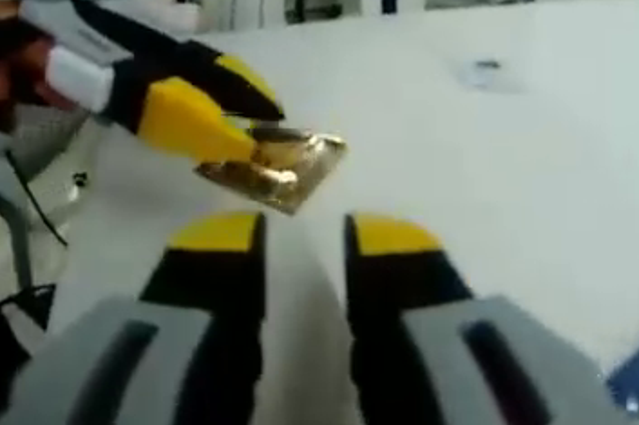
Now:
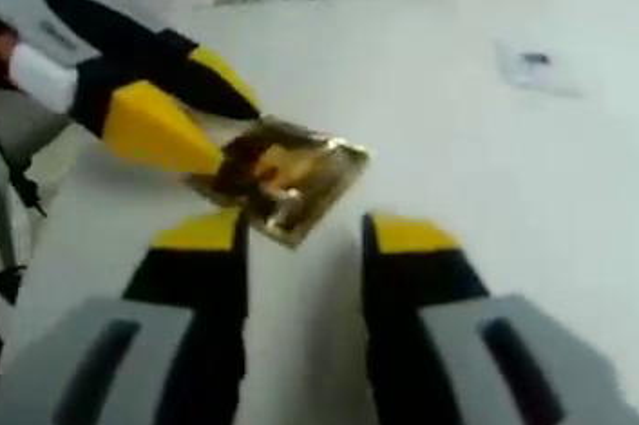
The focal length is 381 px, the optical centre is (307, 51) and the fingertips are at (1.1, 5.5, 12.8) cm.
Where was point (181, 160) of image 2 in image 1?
[215, 149]
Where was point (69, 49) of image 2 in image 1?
[104, 51]
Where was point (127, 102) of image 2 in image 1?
[165, 93]
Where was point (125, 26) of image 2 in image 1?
[152, 36]
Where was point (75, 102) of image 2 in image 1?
[110, 100]
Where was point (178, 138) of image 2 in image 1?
[213, 128]
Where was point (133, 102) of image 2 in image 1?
[170, 93]
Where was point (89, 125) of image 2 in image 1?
[125, 122]
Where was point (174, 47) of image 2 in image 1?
[201, 54]
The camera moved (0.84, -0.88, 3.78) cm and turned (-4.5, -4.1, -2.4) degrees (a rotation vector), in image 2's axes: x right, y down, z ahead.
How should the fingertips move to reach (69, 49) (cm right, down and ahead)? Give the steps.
Same point in image 1: (104, 51)
Lens distortion: too large to triangulate
Depth: about 14.1 cm
Right of the camera: about -10.2 cm
Down from the camera: about -0.1 cm
From the fingertips = (right, down, depth) - fingertips = (-10.2, -0.1, 14.1) - (1.1, 5.5, 12.8) = (-11.3, -5.6, 1.3) cm
Would closing now pinch that exact spot? no
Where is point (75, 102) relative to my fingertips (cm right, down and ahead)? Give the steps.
Same point in image 1: (110, 100)
Lens distortion: too large to triangulate
Depth: about 13.3 cm
Right of the camera: about -9.4 cm
Down from the camera: about 2.1 cm
From the fingertips = (right, down, depth) - fingertips = (-9.4, 2.1, 13.3) - (1.1, 5.5, 12.8) = (-10.5, -3.4, 0.5) cm
Would closing now pinch that exact spot? no
